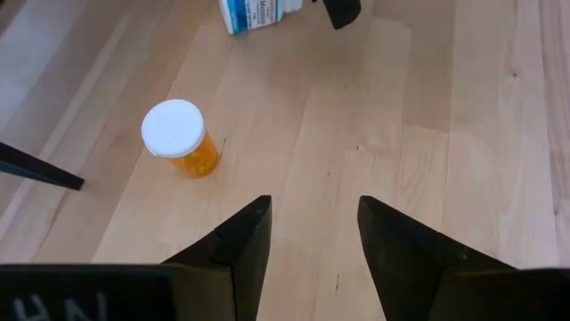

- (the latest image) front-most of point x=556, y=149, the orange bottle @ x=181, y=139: the orange bottle @ x=181, y=139
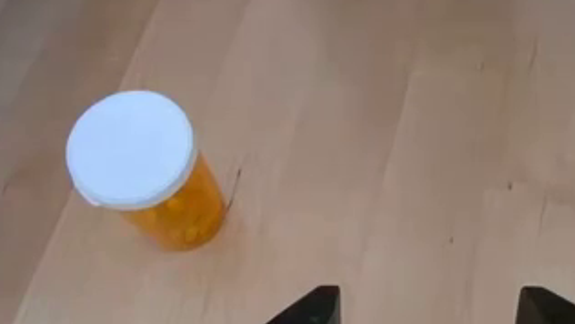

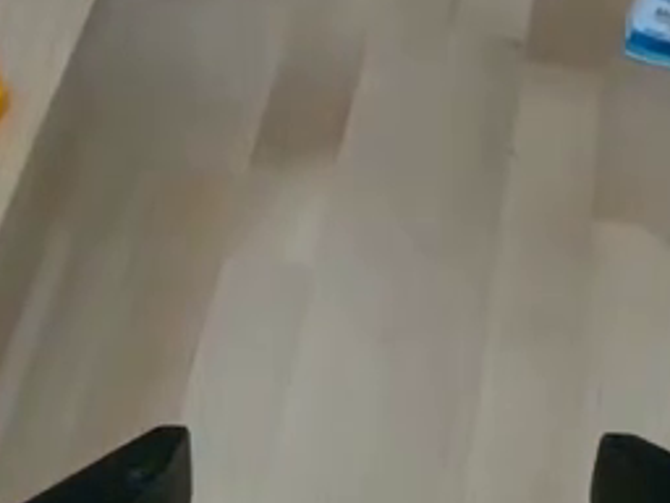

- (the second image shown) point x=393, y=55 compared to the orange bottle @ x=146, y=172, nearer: the orange bottle @ x=146, y=172
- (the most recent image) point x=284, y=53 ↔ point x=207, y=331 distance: 18.4cm
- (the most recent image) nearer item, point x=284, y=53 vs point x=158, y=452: point x=158, y=452
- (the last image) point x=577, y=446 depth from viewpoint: 40.3cm
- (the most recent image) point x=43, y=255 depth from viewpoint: 45.3cm
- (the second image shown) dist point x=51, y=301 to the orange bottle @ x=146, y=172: 9.7cm
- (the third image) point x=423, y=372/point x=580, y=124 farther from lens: point x=580, y=124
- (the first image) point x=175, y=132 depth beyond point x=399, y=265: 13.3cm
